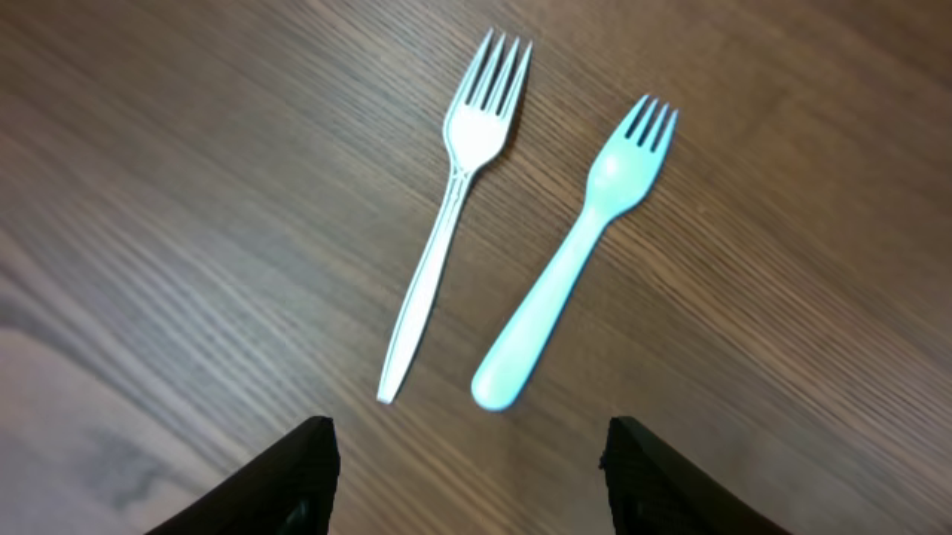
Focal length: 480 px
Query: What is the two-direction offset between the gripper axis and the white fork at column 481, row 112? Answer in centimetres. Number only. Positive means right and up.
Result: (0.3, 4.1)
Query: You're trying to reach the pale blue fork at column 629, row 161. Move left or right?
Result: right
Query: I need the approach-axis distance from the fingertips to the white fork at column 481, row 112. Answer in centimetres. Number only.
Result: 14.6
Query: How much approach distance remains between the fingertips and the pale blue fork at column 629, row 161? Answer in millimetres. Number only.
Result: 134
